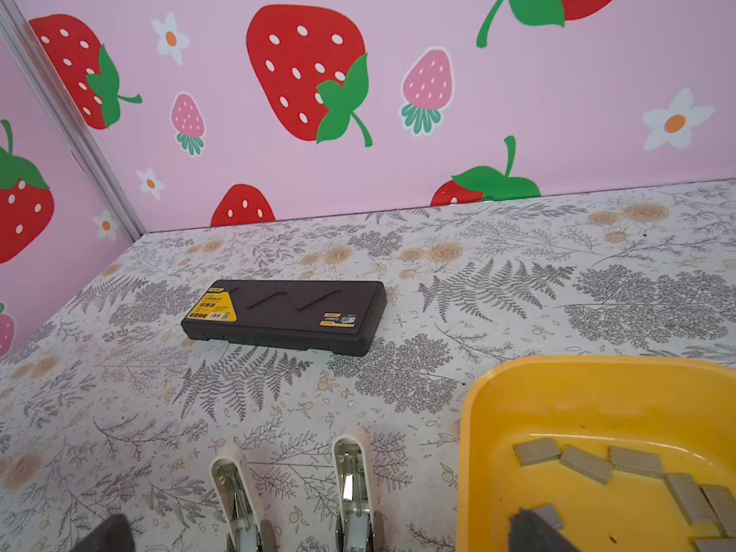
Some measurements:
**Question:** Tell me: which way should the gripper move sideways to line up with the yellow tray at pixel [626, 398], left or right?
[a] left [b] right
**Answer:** b

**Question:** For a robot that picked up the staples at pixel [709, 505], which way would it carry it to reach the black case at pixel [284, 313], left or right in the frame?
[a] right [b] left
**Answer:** b

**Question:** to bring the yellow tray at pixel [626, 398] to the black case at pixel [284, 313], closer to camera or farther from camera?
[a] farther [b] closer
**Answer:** a

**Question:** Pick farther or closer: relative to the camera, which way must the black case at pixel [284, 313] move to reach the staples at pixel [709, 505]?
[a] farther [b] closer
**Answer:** b

